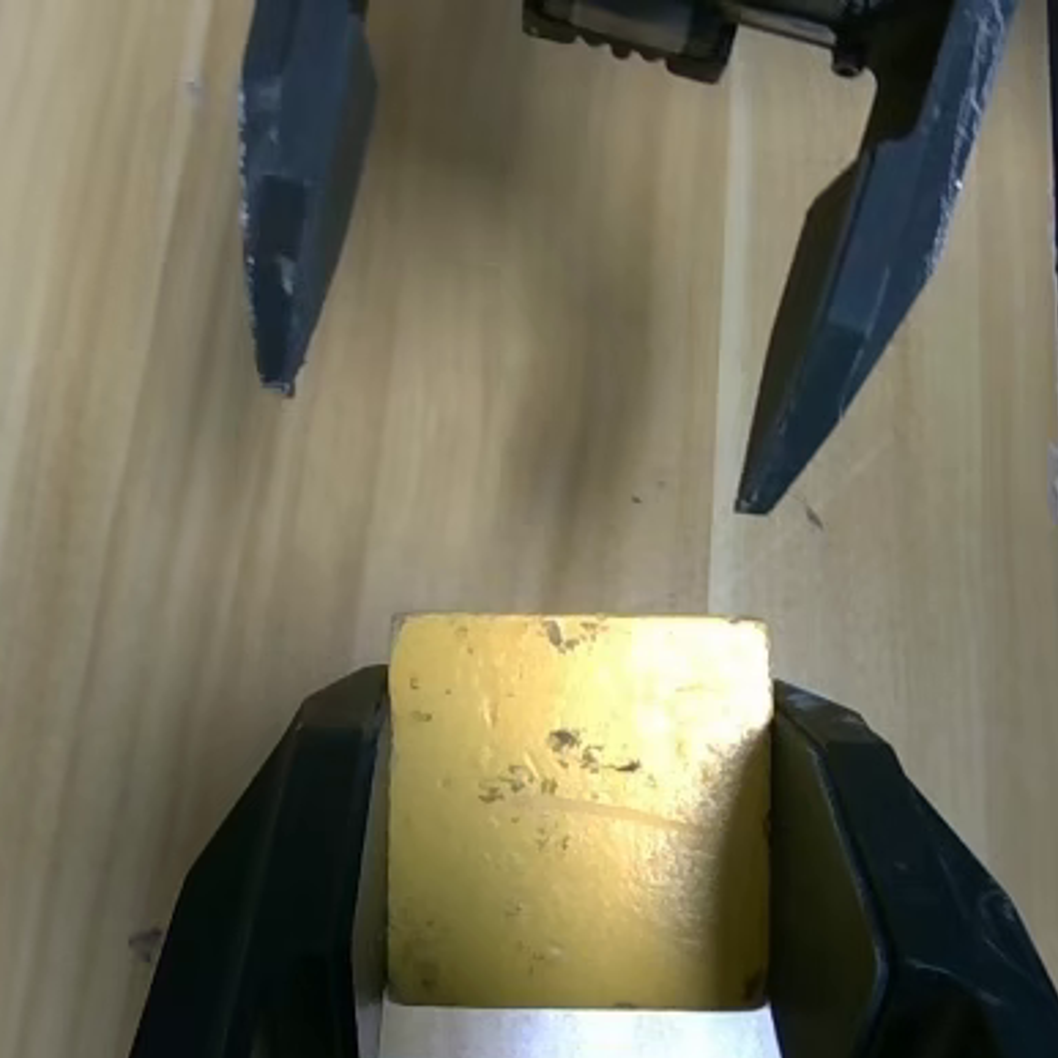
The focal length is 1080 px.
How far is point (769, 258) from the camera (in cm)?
27.4
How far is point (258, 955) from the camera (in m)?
0.078
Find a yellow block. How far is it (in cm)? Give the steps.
Location: (575, 753)
Edges: (579, 616), (579, 1004)
Span in the image = 1004 - 616 = 388 px
True span ≈ 3.9 cm
Distance = focal length × true span / span in the image = 1080 × 3.9 / 388 = 10.9 cm
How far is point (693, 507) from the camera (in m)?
0.256
